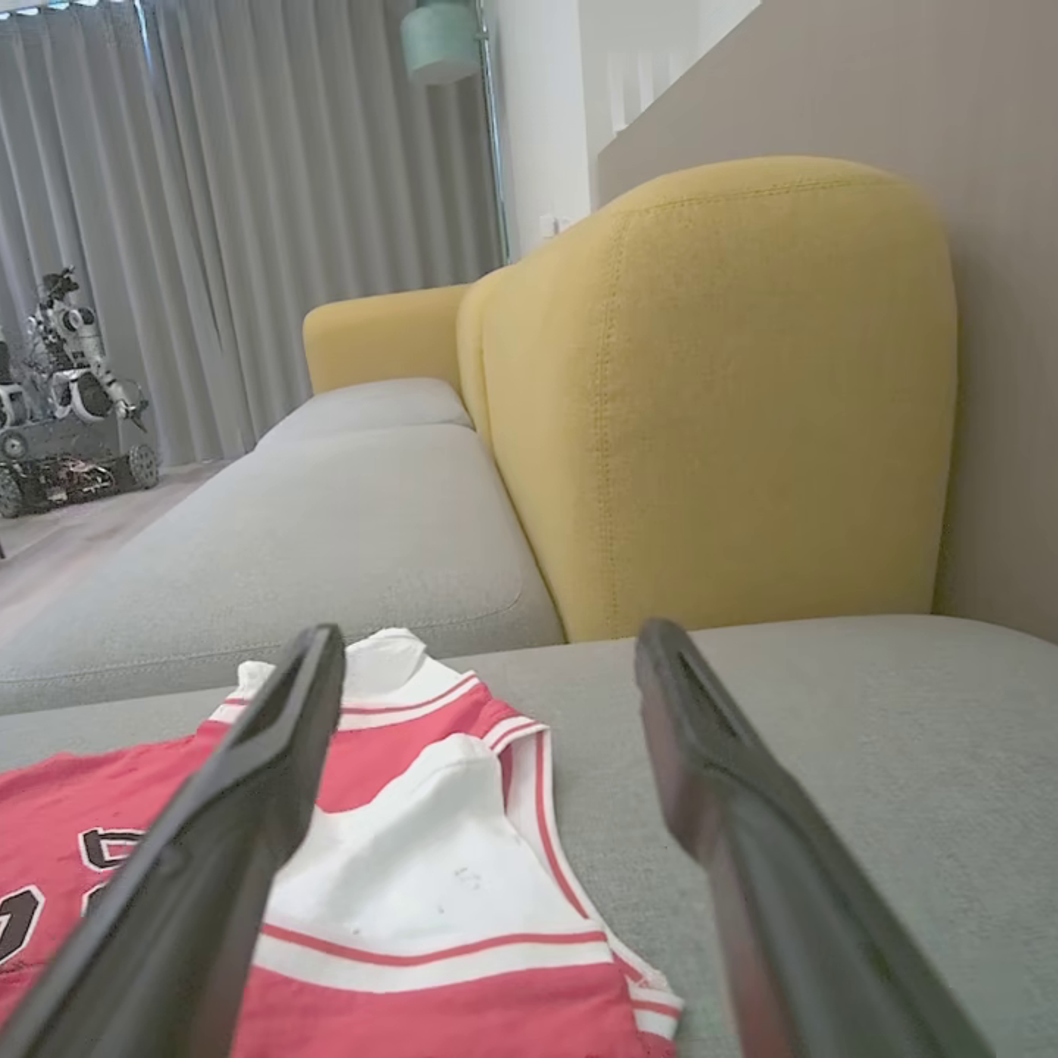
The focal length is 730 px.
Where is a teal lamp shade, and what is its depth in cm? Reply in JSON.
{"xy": [443, 41], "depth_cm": 273.1}
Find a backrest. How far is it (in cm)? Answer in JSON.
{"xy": [710, 372], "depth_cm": 53.2}
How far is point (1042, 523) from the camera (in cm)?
52.2
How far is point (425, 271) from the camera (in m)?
3.508
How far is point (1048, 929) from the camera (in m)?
0.240
